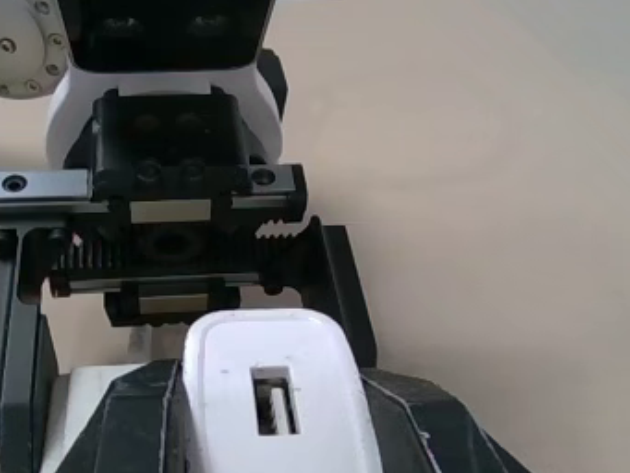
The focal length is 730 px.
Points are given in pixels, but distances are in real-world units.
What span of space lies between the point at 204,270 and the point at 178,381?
0.265ft

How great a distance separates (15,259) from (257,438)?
89 millimetres

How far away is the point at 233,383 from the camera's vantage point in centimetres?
8.7

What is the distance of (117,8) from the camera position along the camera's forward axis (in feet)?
0.44

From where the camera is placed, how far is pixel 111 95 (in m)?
0.16

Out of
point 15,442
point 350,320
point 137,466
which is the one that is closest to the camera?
point 137,466

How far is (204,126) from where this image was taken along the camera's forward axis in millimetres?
161

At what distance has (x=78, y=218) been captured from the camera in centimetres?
15.4

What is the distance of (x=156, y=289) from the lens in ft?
0.55

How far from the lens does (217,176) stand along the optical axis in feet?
0.50

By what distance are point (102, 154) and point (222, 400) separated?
3.28 inches

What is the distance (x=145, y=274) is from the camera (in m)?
0.16

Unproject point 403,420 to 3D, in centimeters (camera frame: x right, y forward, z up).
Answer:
(0.9, 7.8, -2.0)

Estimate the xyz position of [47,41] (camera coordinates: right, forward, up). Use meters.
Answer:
(-0.084, 0.226, 0.061)

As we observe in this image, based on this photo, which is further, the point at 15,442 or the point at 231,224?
the point at 231,224

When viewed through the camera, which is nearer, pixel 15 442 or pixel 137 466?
pixel 137 466

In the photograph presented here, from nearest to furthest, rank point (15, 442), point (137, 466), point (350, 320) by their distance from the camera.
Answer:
point (137, 466)
point (15, 442)
point (350, 320)

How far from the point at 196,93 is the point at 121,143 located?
2.3 centimetres

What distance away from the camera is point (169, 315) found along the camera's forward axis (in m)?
0.17

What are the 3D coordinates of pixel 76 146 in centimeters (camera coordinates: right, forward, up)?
(-5.9, 17.9, 2.2)

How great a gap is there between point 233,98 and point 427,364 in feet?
0.30

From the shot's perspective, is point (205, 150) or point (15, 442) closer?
point (15, 442)
